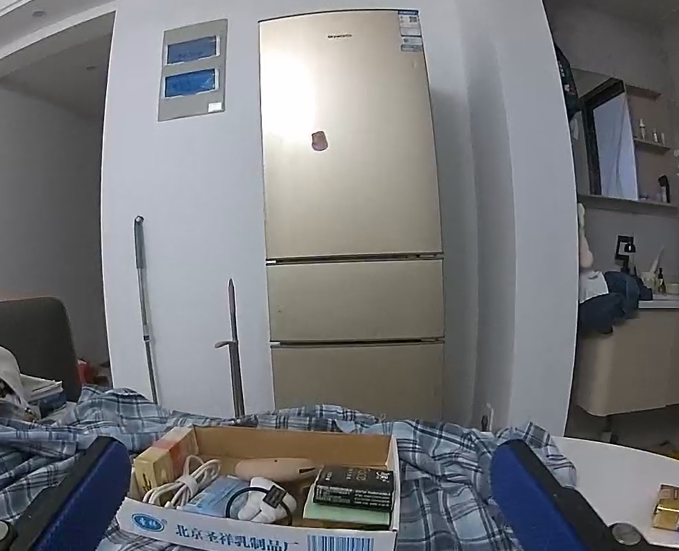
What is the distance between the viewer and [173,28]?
175.2cm

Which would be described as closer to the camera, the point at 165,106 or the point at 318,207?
the point at 318,207

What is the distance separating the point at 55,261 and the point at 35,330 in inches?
97.52

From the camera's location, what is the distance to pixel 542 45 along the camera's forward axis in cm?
124.4

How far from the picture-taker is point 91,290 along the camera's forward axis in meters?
3.247

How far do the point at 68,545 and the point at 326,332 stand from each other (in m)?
1.196

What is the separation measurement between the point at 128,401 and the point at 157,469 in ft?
0.943

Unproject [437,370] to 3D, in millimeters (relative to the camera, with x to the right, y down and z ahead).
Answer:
(297, 279, 1234)

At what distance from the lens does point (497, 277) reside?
1.489 meters

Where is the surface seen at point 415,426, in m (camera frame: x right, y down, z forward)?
(0.091, 0.175, 0.474)

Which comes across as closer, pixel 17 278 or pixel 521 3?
pixel 521 3

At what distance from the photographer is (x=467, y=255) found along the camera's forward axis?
1.740 m

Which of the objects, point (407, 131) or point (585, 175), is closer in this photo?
point (407, 131)

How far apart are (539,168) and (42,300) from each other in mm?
1526

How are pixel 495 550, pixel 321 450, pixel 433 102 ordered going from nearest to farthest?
1. pixel 495 550
2. pixel 321 450
3. pixel 433 102

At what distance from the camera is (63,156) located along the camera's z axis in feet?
9.700

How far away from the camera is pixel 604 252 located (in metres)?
1.645

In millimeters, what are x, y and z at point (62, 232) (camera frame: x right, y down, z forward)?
(-2229, -400, 2924)

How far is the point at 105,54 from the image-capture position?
2.263m

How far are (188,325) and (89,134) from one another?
269.2 cm

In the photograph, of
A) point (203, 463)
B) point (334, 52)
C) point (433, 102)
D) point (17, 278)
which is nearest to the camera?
point (203, 463)

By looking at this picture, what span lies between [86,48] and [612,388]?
3309 millimetres

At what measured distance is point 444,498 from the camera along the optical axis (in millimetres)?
352
